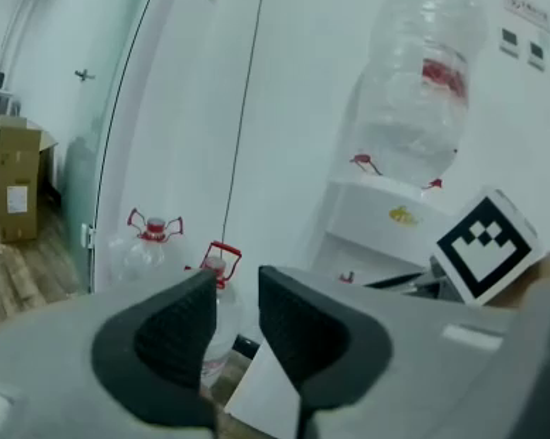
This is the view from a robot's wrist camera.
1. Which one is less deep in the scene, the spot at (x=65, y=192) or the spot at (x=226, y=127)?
the spot at (x=226, y=127)
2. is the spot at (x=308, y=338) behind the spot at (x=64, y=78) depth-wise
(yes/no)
no
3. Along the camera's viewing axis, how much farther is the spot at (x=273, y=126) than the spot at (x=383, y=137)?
24.2 cm
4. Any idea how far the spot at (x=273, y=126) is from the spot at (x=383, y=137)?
36.7 cm
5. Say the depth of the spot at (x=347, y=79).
56.3 cm
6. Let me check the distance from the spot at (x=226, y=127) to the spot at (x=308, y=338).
74.1 cm
